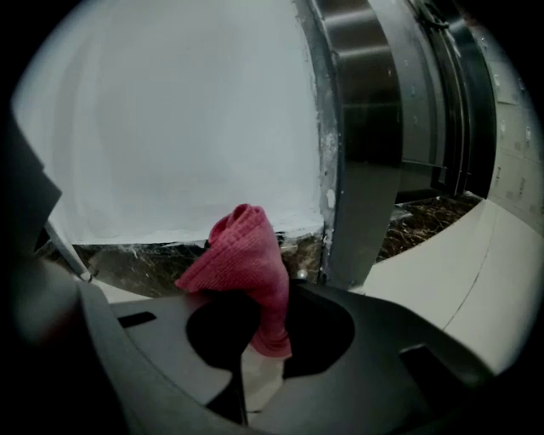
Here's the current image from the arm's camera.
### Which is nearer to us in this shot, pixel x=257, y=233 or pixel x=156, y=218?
pixel x=257, y=233

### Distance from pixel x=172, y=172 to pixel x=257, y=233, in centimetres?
10.2

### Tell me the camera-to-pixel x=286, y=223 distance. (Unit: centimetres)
11.9

